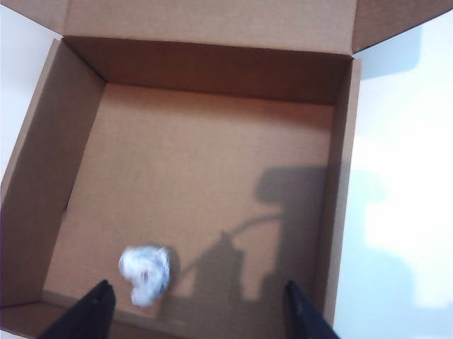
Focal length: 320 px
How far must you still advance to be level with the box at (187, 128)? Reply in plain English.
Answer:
Roughly 170mm ahead of the tips.
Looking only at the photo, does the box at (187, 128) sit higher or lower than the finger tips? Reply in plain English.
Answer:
In the photo, the box at (187, 128) appears higher than the finger tips.
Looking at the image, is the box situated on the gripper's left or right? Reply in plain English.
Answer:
Left!
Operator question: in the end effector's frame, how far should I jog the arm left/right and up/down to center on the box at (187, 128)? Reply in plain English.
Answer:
You'd move 28mm left and 24mm down.
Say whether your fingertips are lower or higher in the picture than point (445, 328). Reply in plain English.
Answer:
In the picture, the fingertips appear higher than point (445, 328).
